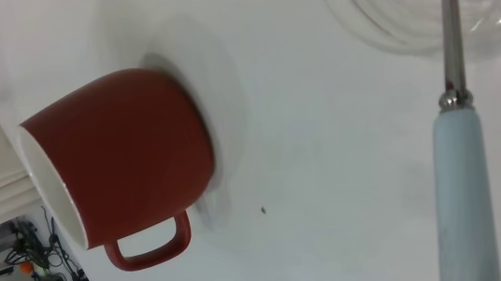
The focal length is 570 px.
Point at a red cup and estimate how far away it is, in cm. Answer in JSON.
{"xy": [118, 158], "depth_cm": 30.0}
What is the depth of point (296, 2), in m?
0.221
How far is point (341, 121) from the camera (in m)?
0.232
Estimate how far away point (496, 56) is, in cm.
16.4
